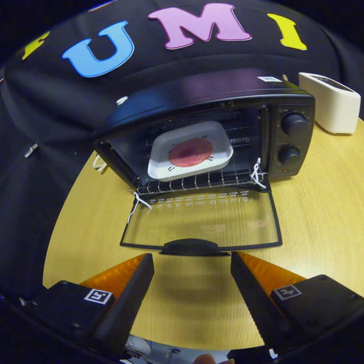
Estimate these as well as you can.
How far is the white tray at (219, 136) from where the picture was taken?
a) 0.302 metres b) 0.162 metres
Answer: a
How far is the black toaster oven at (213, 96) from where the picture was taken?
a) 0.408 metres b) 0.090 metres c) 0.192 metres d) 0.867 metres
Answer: c
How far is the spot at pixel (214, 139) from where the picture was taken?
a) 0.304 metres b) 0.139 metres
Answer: a
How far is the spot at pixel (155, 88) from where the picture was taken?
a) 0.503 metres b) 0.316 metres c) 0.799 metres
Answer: b
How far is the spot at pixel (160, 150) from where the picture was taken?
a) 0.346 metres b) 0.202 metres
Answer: a
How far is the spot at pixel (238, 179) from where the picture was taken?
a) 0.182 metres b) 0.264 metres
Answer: b
